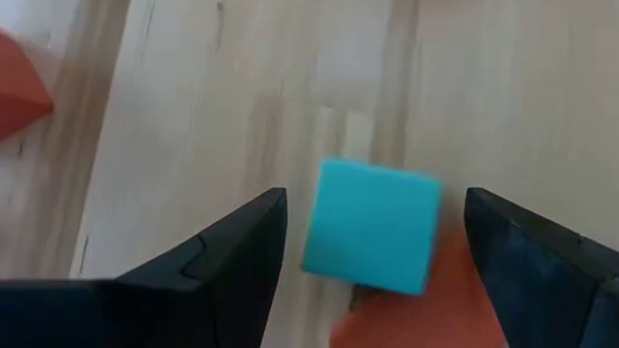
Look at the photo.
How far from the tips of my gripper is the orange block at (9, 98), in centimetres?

11.1

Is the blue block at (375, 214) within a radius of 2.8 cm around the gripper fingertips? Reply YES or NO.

YES.

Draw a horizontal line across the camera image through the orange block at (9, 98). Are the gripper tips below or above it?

Below.

